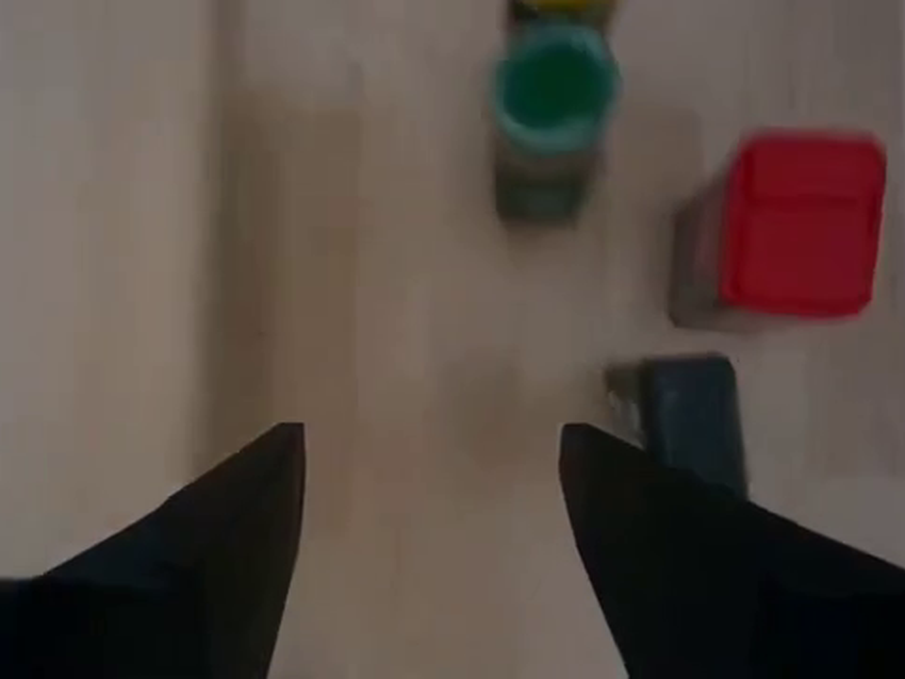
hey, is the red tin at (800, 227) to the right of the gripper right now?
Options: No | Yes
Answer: Yes
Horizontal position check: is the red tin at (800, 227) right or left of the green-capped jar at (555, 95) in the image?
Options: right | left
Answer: right
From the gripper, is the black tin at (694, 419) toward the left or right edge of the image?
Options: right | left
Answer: right
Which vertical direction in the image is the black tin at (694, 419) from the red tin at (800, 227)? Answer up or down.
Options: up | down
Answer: down
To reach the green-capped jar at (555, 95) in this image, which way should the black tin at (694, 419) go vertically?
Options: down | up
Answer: up
